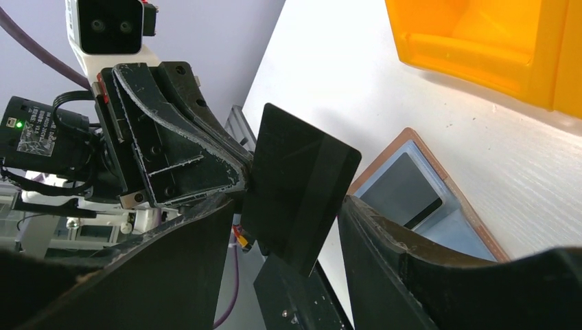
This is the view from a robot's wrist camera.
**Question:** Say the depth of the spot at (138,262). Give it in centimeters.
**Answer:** Estimated at 6.2 centimeters.

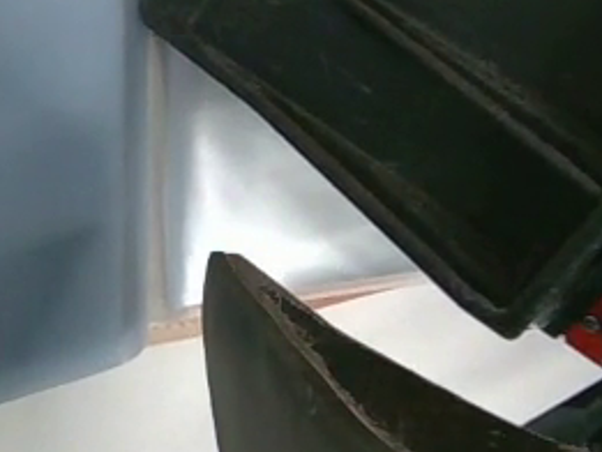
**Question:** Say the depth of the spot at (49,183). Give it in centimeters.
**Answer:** Estimated at 16.8 centimeters.

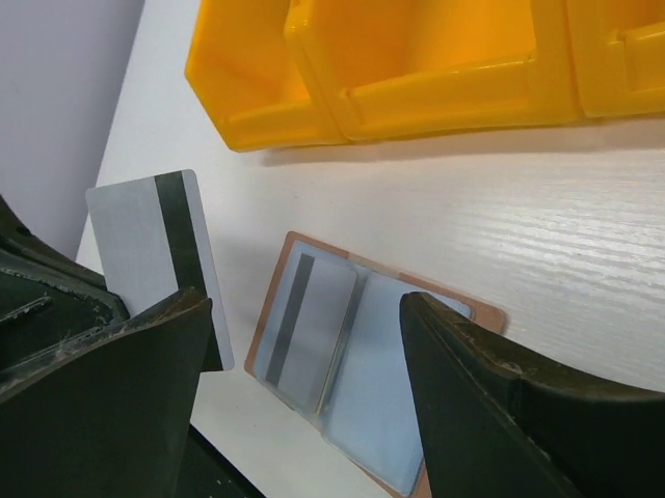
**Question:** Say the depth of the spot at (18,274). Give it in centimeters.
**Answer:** Estimated at 19.0 centimeters.

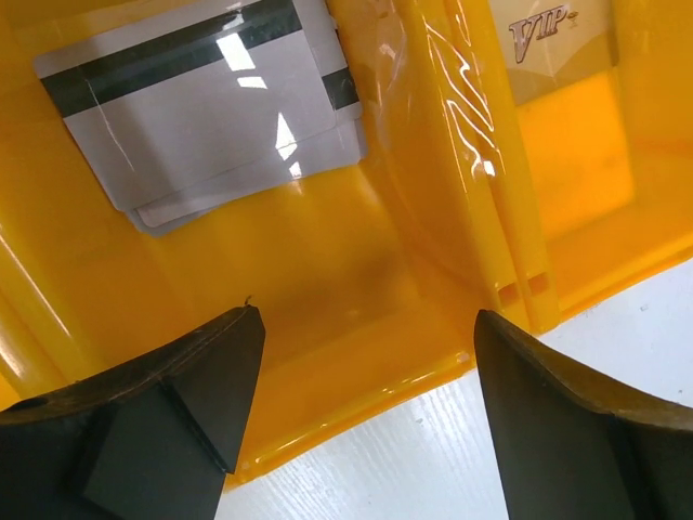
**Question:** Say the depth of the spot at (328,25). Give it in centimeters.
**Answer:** Estimated at 18.1 centimeters.

